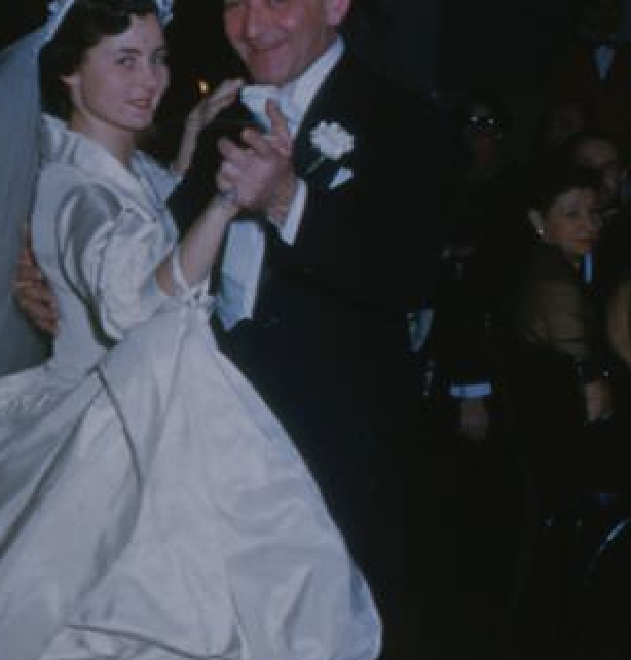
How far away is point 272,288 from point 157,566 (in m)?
0.51

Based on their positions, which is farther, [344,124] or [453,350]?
[453,350]

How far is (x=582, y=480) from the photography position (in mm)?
3735

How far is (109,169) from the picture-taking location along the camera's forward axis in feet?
7.11

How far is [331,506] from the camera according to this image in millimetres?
2281

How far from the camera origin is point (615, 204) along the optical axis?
5.15 meters

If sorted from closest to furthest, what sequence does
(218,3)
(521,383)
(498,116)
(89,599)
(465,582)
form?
1. (89,599)
2. (218,3)
3. (521,383)
4. (465,582)
5. (498,116)

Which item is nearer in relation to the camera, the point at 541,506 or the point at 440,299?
the point at 541,506

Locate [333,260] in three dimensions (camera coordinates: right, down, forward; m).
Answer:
(0.03, -0.10, 2.13)

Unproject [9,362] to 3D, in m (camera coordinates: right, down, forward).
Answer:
(-0.49, 0.05, 2.36)

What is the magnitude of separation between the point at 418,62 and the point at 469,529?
3693 millimetres

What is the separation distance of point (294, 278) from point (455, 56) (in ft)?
19.7

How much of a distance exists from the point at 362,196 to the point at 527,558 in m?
1.87

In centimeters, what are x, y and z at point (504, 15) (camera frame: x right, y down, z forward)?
(107, -177, 831)

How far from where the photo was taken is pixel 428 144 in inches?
91.2

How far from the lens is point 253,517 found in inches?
79.1

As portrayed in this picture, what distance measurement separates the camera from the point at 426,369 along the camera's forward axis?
19.3 feet

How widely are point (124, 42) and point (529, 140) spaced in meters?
6.44

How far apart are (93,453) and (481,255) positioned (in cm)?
255

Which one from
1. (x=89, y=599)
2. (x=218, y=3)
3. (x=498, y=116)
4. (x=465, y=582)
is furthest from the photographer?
(x=498, y=116)

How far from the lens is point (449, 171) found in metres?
2.36

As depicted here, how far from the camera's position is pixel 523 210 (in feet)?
14.1

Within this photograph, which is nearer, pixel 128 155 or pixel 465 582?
pixel 128 155
